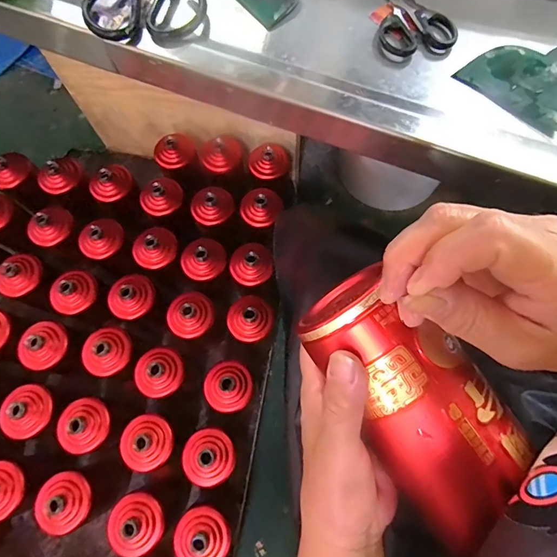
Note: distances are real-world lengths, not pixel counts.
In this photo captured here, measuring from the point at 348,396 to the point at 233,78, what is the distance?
0.904 feet

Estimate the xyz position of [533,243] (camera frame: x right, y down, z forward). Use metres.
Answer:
(0.095, -0.013, 0.148)

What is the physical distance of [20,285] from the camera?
742 millimetres

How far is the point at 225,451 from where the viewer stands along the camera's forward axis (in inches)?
25.89

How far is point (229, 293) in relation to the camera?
0.876m

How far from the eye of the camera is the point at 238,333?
28.12 inches

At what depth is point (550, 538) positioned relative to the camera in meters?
0.185

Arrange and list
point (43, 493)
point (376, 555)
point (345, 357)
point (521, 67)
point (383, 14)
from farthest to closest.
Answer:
point (43, 493) > point (383, 14) > point (521, 67) > point (376, 555) > point (345, 357)

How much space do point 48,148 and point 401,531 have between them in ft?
3.873

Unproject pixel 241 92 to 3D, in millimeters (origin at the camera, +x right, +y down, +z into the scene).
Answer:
(-33, -165, 351)

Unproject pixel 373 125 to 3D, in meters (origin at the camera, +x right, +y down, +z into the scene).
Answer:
(0.077, -0.125, 0.320)

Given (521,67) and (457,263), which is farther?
(521,67)

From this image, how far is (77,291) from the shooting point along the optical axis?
72.1cm

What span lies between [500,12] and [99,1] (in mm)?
398

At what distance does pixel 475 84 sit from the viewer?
0.337 metres

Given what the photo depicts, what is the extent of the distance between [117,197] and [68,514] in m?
0.531

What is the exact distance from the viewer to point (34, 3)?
1.232 feet

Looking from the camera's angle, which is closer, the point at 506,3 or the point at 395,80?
the point at 395,80

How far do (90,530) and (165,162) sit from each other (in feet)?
2.276

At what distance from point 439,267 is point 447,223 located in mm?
22

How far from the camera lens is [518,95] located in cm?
32.6

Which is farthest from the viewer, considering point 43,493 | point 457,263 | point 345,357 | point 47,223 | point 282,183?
point 282,183

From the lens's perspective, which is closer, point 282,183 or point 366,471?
point 366,471
